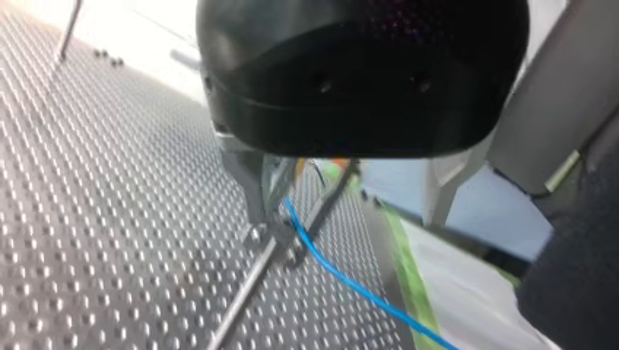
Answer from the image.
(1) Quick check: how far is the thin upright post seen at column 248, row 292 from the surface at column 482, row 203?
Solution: Around 98.4 centimeters.
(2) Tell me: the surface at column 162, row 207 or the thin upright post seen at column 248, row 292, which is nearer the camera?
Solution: The thin upright post seen at column 248, row 292.
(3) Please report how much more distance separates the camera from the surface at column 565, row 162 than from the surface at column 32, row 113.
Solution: Around 75.7 centimeters.
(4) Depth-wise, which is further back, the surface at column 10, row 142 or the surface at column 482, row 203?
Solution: The surface at column 482, row 203.
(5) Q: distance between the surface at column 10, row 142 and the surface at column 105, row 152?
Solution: Around 9.0 centimeters.
